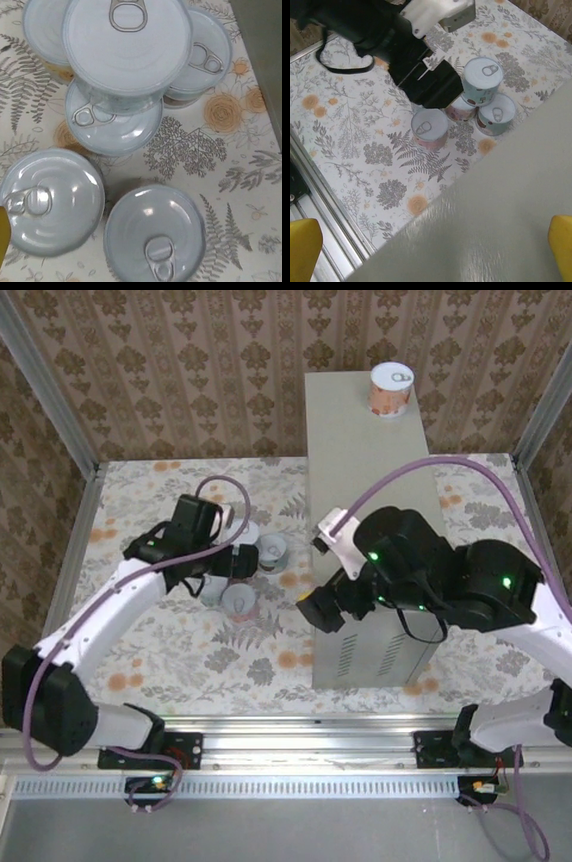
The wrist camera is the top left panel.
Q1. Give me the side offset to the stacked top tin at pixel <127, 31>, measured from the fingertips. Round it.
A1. Looks like 1 centimeter left.

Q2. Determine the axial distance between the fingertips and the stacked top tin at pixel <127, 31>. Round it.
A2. 9 centimeters in the pointing direction.

